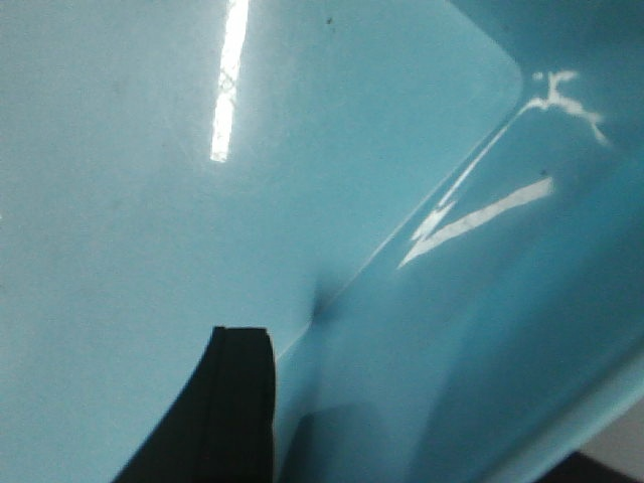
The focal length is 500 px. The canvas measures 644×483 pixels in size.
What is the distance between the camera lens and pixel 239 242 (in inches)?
6.14

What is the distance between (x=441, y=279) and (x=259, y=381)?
0.176ft

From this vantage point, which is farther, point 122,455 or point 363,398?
point 122,455

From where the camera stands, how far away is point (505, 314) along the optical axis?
88 mm

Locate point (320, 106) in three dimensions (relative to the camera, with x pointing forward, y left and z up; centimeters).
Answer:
(15.0, 0.0, 3.6)

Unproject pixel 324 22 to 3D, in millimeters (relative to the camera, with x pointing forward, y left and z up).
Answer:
(143, -1, 58)

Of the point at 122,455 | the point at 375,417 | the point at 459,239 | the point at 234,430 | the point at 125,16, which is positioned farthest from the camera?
the point at 122,455

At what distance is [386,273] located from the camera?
14.3 centimetres

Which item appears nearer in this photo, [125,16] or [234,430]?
[234,430]

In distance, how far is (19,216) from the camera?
0.158 m

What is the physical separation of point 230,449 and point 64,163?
4.68 inches

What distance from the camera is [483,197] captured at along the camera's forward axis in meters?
0.128

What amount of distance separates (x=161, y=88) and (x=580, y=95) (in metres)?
0.118

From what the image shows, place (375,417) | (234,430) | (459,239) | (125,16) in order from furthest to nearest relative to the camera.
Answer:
(125,16)
(459,239)
(375,417)
(234,430)

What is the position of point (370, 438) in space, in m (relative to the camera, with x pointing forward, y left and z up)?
(0.098, -0.010, -0.042)

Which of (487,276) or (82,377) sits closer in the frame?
(487,276)

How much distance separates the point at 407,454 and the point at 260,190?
0.288 ft

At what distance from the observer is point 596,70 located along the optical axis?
0.356ft

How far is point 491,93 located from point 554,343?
92 mm

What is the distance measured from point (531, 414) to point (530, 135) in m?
0.081

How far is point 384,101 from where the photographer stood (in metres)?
0.150

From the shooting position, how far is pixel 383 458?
9.2 cm

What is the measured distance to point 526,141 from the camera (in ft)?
0.418
